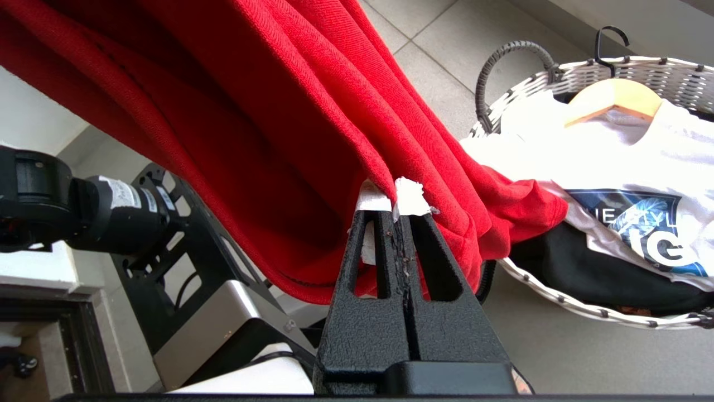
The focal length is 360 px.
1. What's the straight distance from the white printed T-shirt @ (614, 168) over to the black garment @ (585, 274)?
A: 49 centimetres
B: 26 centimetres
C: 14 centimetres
C
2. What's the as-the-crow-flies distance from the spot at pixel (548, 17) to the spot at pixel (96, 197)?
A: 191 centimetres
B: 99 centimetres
B
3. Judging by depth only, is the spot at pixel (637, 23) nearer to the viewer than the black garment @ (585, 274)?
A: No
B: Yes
A
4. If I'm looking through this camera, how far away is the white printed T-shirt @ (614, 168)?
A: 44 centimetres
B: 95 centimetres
A
